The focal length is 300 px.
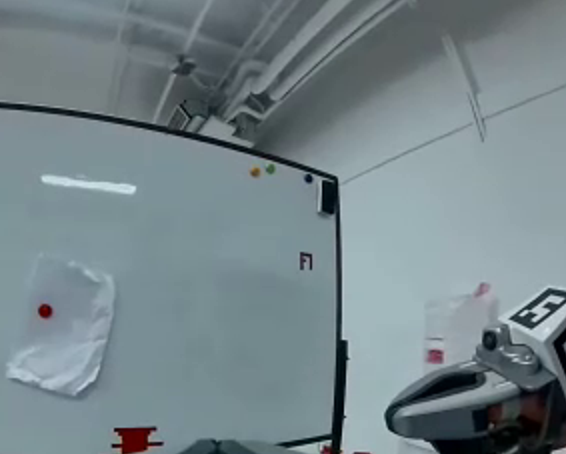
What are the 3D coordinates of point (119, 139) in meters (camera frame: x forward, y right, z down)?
(0.742, -0.426, -0.255)

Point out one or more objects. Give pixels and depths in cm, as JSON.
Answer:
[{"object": "paper", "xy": [61, 331], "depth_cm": 53.1}]

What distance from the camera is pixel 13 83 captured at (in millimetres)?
2344

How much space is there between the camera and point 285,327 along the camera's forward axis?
862 millimetres

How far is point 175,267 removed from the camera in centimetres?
73.0

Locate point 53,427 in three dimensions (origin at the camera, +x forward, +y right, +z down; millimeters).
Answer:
(452, -510, 439)

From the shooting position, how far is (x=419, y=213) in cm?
160.3

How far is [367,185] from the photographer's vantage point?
1.913m

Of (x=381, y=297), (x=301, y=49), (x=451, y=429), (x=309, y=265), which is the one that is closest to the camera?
(x=451, y=429)

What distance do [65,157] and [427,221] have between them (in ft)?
5.139

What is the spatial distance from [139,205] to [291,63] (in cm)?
177.7

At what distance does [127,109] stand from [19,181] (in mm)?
2920

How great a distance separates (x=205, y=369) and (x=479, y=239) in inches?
51.14

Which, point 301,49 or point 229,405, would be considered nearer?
point 229,405

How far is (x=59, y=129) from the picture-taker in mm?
659

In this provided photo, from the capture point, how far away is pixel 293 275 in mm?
926

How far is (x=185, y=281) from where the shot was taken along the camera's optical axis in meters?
0.734

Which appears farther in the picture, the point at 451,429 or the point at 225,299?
the point at 225,299
